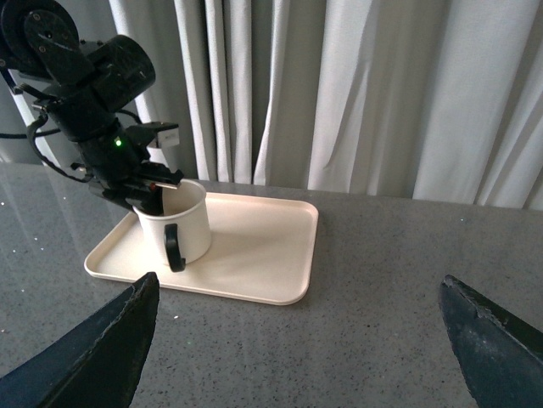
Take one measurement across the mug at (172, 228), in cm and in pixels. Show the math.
True span ≈ 8.8 cm
Edges: (149, 244), (206, 208)
Span in the image = √((206 - 149)² + (244 - 208)²) = 67 px
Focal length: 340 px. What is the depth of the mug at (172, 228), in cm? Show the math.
Depth = focal length · true span / span in the image = 340 · 8.8 / 67 = 44.7 cm
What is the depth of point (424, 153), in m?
0.554
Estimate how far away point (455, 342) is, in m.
0.091
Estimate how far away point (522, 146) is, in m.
0.499
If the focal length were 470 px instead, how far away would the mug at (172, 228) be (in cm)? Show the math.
Depth = focal length · true span / span in the image = 470 · 8.8 / 67 = 61.7 cm
